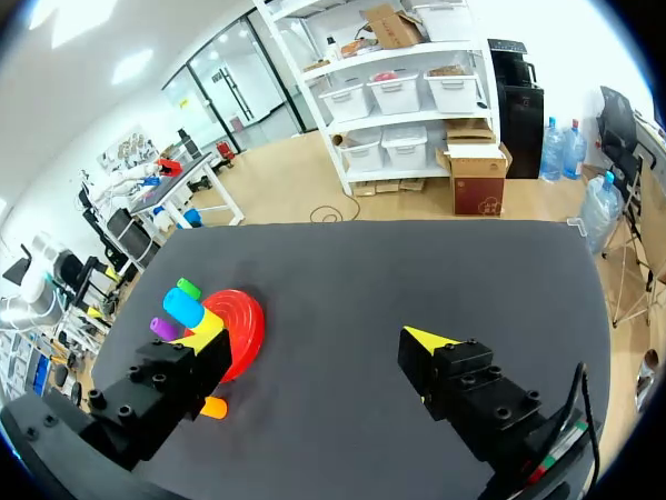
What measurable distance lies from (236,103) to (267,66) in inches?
38.18

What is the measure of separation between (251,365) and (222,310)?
0.383ft

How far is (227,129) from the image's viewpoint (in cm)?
379.9

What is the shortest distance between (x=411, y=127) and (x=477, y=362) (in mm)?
1830

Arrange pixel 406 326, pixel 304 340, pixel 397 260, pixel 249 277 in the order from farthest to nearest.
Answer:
pixel 249 277, pixel 397 260, pixel 304 340, pixel 406 326

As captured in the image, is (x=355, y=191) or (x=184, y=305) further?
(x=355, y=191)

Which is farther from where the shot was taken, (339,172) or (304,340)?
(339,172)

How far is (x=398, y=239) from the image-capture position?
1.235 feet

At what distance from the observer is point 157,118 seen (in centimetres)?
325.8

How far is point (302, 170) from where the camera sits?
2.477 metres

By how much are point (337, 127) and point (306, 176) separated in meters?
0.982

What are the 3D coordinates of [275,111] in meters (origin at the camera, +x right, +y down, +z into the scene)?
(-1.022, -2.512, 3.638)

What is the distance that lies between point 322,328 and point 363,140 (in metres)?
1.589

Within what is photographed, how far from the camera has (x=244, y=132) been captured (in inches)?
153.59

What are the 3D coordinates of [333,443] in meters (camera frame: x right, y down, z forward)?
(0.003, 0.221, 0.200)

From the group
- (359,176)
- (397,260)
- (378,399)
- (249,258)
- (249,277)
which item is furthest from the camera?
(359,176)

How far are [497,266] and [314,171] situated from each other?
7.521 feet

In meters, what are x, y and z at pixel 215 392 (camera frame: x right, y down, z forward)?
(-0.182, 0.225, 0.284)

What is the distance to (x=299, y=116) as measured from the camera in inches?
135.86

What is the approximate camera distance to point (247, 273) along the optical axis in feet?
1.479

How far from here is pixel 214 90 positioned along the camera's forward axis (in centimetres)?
335.9

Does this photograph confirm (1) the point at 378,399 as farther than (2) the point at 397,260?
No

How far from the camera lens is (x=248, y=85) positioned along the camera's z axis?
10.948 feet
